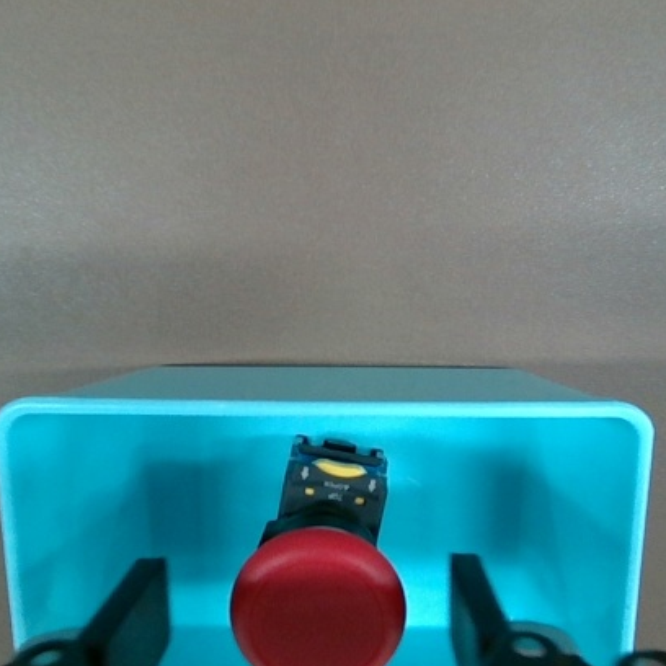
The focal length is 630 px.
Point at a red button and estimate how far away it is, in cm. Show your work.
Location: (317, 596)
Endpoints: (230, 610), (404, 610)
Size in pixels = 404 - 230 = 174 px
True size ≈ 3.7 cm
Distance = focal length × true size / size in pixels = 630 × 3.7 / 174 = 13.4 cm
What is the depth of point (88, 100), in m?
0.19
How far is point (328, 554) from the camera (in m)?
0.13
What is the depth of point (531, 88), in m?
0.19
